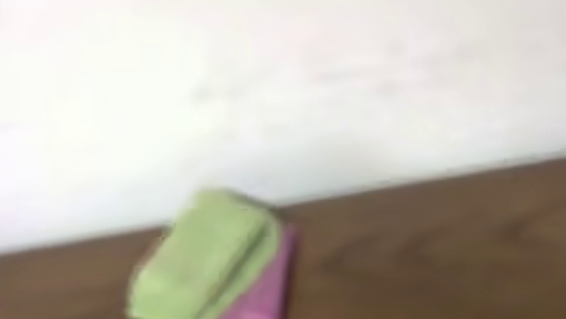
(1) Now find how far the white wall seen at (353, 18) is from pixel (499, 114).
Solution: About 8.2 inches apart.
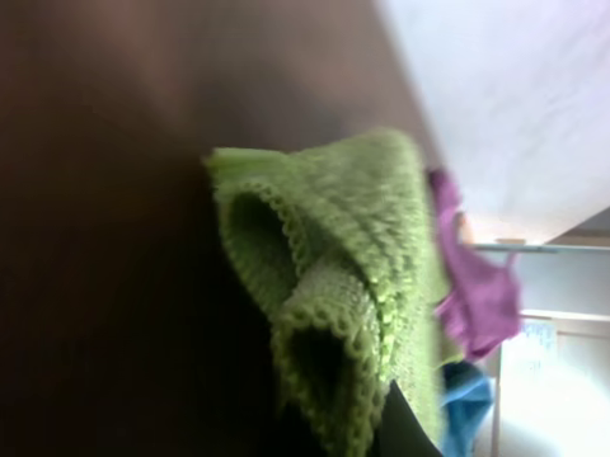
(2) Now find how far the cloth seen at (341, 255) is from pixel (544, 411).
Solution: About 126.7 inches apart.
